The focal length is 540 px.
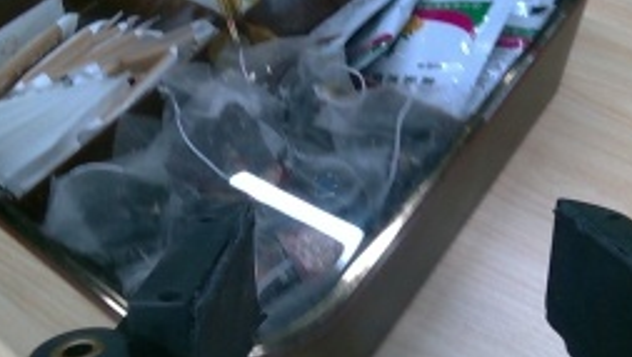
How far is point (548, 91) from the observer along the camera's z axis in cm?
25.0

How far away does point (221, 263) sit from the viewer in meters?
0.080

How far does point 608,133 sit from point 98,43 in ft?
0.833

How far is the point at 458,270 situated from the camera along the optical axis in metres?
0.220

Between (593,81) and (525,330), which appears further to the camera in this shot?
(593,81)

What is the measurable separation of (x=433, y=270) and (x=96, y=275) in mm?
127

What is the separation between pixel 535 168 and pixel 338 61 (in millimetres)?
105

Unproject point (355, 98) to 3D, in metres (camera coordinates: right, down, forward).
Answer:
(0.016, -0.031, 0.210)

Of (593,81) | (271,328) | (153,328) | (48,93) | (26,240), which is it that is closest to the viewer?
(153,328)

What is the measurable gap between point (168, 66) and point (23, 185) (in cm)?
7.3

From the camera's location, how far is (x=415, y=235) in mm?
177

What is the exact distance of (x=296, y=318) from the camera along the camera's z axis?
15.1 cm

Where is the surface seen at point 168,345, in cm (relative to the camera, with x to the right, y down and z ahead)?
(-1.8, 2.1, 6.9)

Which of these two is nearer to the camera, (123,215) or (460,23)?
(123,215)

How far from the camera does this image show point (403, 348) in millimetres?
204

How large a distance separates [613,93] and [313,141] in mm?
168

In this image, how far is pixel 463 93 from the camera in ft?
0.718

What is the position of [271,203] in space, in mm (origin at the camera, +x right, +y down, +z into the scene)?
(-15, 9, 187)

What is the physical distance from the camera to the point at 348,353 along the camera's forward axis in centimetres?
17.6

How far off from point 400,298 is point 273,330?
6.6 cm

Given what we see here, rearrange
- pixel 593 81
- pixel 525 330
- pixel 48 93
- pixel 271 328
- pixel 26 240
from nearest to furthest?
pixel 271 328, pixel 26 240, pixel 525 330, pixel 48 93, pixel 593 81

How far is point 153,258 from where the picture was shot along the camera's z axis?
192mm

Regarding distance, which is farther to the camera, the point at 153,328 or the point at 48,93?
the point at 48,93
